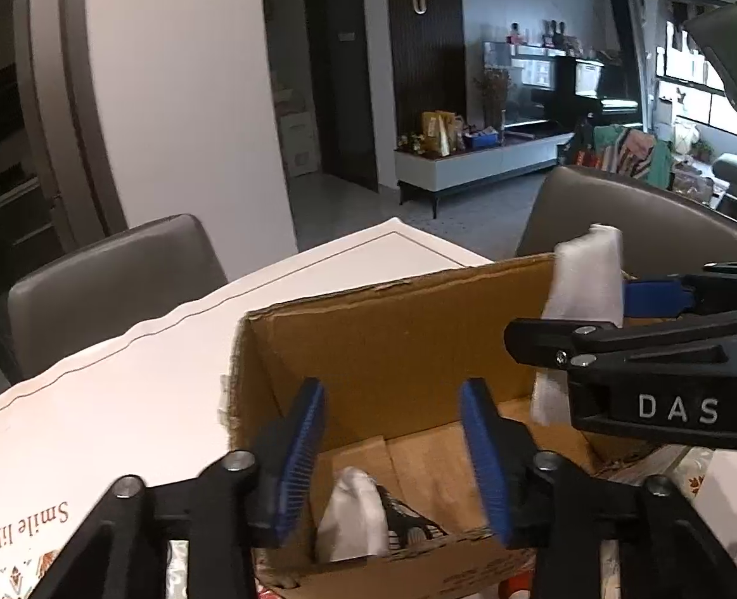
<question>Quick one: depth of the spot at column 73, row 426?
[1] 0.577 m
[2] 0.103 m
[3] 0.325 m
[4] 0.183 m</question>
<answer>[3] 0.325 m</answer>
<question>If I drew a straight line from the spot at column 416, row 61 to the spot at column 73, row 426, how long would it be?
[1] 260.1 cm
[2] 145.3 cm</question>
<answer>[1] 260.1 cm</answer>
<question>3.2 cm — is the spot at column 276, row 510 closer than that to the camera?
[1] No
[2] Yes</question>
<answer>[1] No</answer>
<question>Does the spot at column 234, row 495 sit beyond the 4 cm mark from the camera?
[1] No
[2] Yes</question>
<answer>[2] Yes</answer>
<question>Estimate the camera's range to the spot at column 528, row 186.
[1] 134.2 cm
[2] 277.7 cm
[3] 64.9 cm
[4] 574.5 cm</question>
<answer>[2] 277.7 cm</answer>
